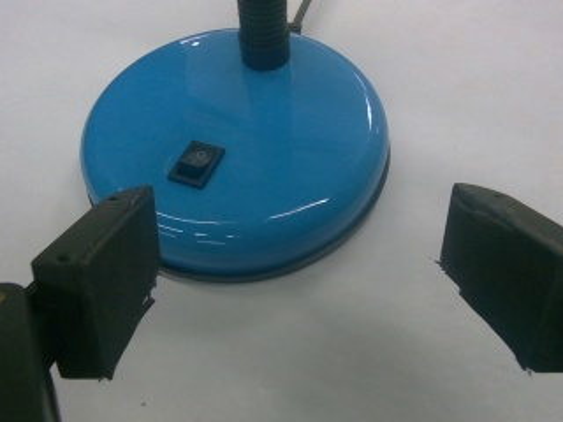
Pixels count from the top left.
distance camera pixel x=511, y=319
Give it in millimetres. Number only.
78
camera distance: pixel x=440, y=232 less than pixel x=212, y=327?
no
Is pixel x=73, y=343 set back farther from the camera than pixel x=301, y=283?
no
